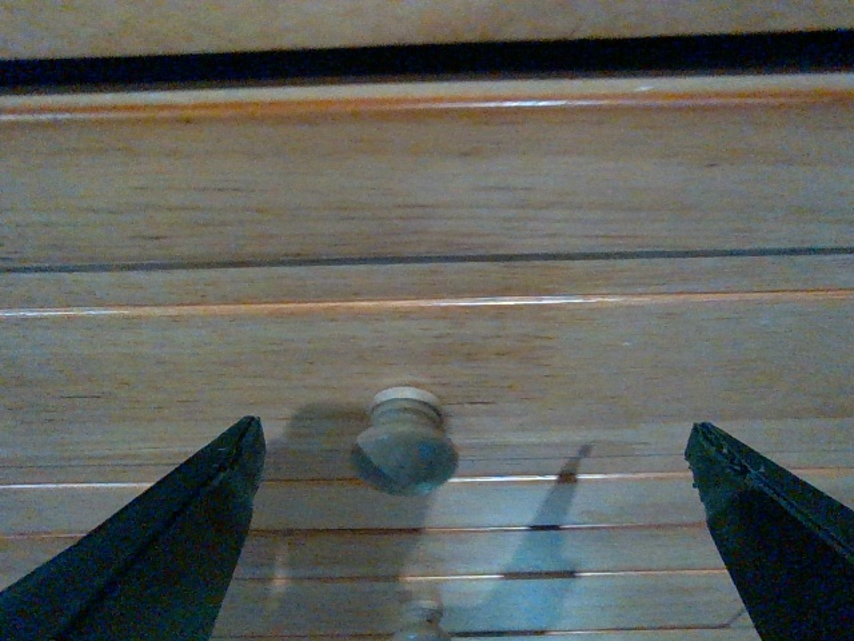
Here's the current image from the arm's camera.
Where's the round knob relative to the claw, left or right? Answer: left
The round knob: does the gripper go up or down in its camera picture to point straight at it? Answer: down
